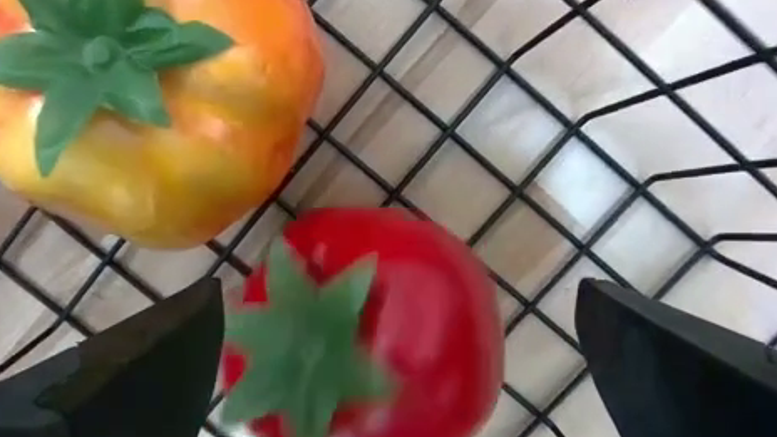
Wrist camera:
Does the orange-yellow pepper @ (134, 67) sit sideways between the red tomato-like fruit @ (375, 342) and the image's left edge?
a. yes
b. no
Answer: a. yes
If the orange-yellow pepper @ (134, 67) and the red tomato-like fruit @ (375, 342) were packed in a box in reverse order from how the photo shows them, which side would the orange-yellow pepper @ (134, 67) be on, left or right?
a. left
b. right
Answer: b. right
